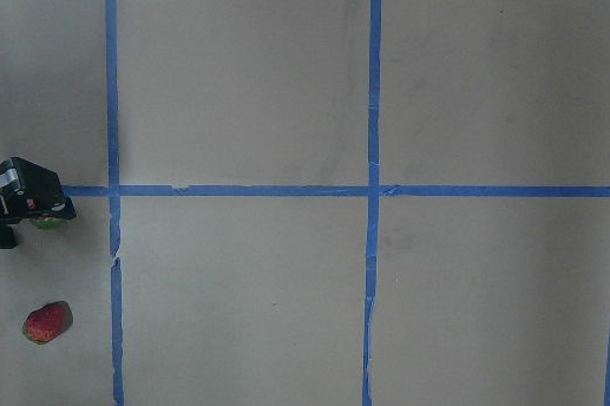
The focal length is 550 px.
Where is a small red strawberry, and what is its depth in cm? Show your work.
Pixel: (50, 321)
Endpoints: (40, 308), (55, 337)
Size in the image = sqrt((55 - 40)^2 + (337 - 308)^2) = 33 px
Actual size ≈ 3.1 cm
Depth = focal length * actual size / size in the image = 550 * 3.1 / 33 = 51.7 cm
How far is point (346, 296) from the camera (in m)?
0.527
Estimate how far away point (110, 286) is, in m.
0.525
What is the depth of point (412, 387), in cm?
53.7
